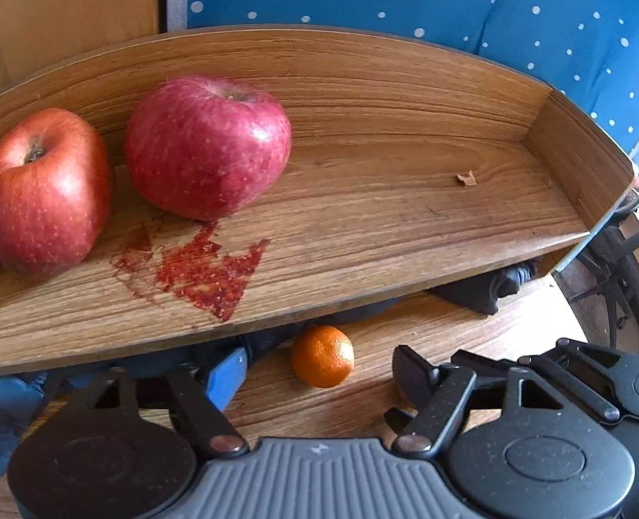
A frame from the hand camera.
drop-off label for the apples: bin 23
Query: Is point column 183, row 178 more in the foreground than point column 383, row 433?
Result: yes
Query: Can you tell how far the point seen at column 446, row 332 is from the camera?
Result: 19.9 cm
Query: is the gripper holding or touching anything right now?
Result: nothing that i can see
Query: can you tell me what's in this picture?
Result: a wooden tray or shelf holds two red apples next to a smeared red stain, with a small orange on the wood surface below and a black and grey gripper in the foreground.
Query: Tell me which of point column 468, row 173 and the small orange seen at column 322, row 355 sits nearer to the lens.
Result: the small orange seen at column 322, row 355
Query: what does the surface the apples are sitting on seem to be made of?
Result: it looks like wood, or something with a wood-grain finish.
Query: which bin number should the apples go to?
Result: bin 23
